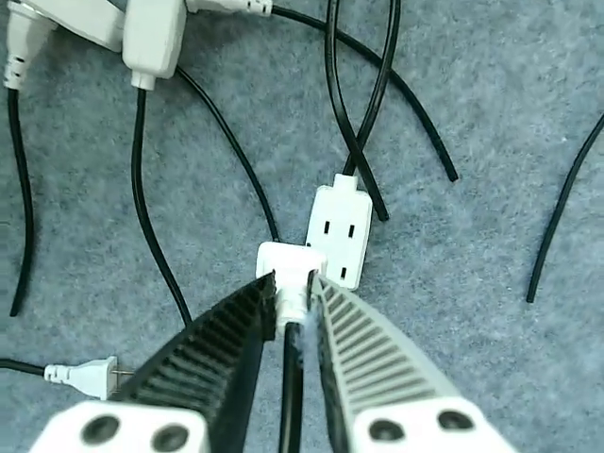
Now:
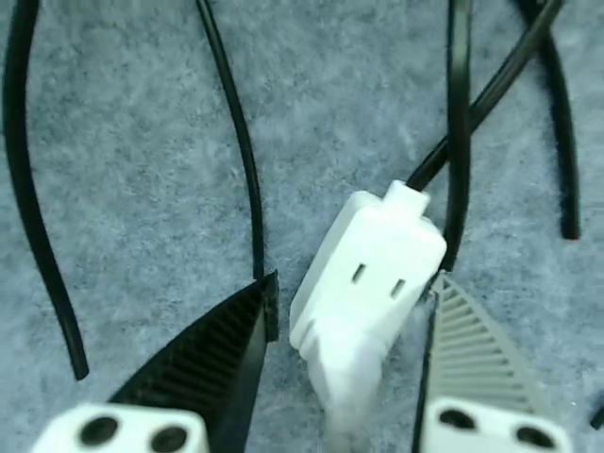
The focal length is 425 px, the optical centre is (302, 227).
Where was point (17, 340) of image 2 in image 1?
[151, 328]
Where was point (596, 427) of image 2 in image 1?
[532, 302]
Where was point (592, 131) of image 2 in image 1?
[444, 117]
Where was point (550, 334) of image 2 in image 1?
[470, 244]
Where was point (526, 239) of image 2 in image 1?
[430, 188]
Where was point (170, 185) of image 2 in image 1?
[219, 212]
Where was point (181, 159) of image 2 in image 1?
[222, 196]
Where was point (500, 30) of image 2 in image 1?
[371, 81]
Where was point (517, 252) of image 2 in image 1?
[428, 197]
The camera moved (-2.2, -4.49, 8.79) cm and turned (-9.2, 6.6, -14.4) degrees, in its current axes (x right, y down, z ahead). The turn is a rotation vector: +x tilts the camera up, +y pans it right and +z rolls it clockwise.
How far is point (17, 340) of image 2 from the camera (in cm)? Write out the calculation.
Match in image 1: (151, 328)
Lens distortion: small
Corrected for the turn = (151, 328) rotated by (9.2, -6.6, 14.4) degrees = (84, 214)
Disparity in y = 214 - 340 = -126 px
Pixels from centre = 214 - 227 = -13 px
Depth = (focal length · move down - pixels from centre · move ahead) / disparity = (425 · (-4.49) - (-13) · 8.79) / (-126) = (-1908.25 - (-114.27)) / (-126) = -1793.98 / (-126) = 14.2 cm
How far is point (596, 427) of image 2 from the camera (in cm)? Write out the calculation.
Match in image 1: (532, 302)
Lens distortion: small
Corrected for the turn = (532, 302) rotated by (9.2, -6.6, 14.4) degrees = (453, 276)
Disparity in y = 276 - 427 = -151 px
Pixels from centre = 276 - 227 = 49 px
Depth = (focal length · move down - pixels from centre · move ahead) / disparity = (425 · (-4.49) - 49 · 8.79) / (-151) = (-1908.25 - 430.71) / (-151) = -2338.96 / (-151) = 15.5 cm
